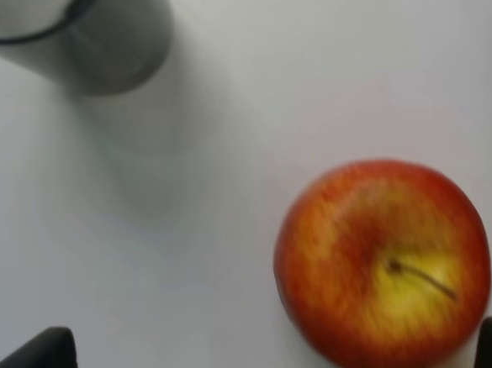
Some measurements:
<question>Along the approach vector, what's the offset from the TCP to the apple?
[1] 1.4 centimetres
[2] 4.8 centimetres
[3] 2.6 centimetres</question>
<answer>[2] 4.8 centimetres</answer>
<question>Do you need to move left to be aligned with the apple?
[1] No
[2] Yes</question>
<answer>[1] No</answer>
